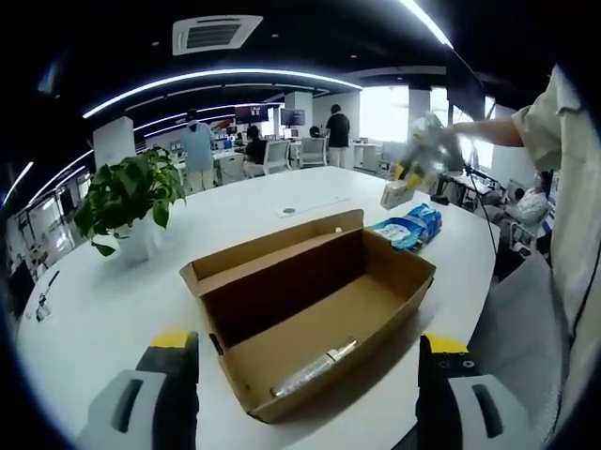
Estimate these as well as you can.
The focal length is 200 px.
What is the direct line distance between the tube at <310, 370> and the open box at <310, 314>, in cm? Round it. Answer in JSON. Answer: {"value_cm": 11}
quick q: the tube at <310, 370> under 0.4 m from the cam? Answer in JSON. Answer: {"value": true}
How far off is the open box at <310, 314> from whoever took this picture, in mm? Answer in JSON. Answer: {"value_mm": 294}
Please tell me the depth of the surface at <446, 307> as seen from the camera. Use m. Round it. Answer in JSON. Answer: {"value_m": 0.29}
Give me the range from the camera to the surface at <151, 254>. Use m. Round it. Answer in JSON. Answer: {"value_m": 0.43}
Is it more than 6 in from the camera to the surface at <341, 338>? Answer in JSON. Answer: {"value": true}
